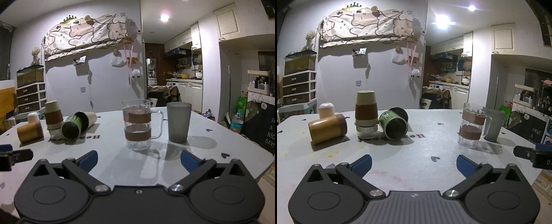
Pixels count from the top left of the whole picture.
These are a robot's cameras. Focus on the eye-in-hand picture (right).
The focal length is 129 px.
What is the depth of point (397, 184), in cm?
22.4
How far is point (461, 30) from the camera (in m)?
1.738
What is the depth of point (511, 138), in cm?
45.4
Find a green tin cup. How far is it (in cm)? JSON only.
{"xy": [393, 125], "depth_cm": 38.8}
